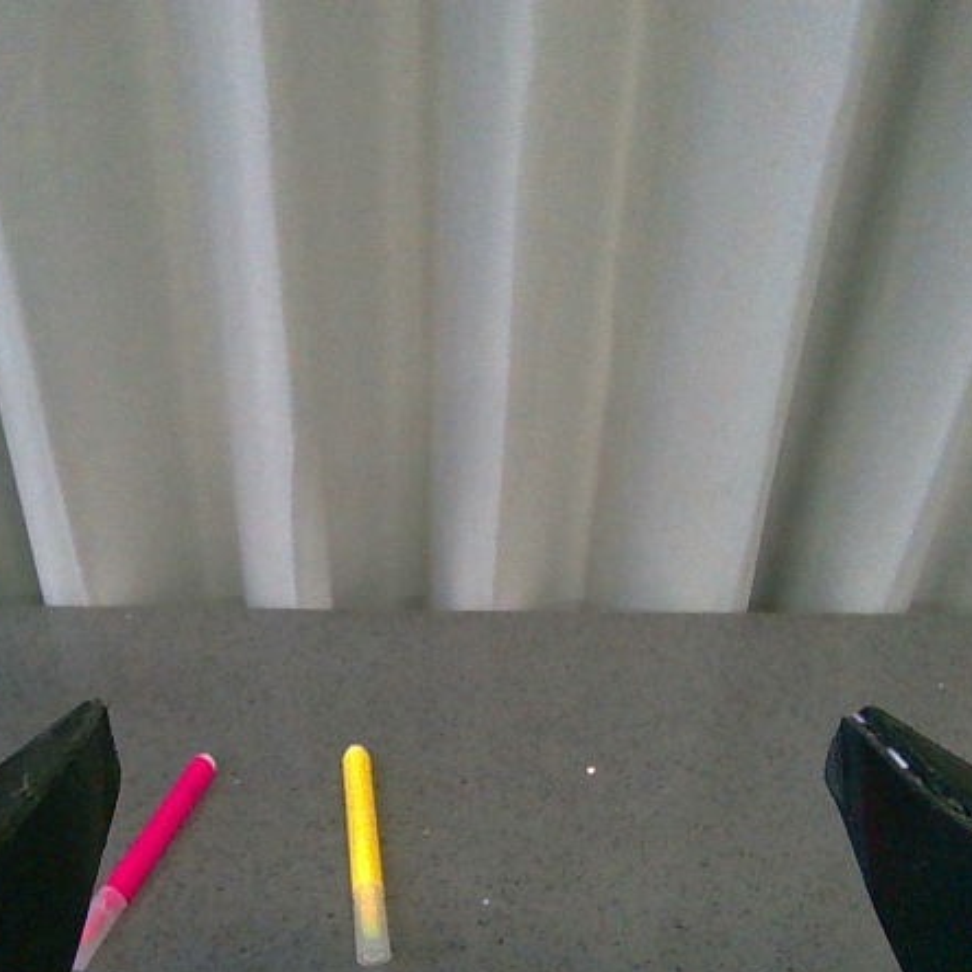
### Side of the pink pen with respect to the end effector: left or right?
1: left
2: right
1: left

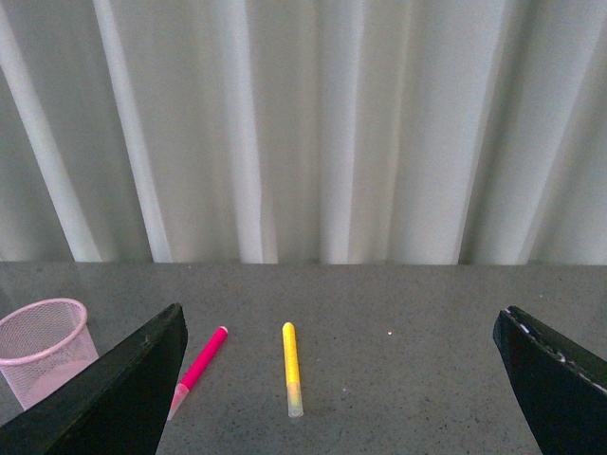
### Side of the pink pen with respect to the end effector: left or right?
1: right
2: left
2: left

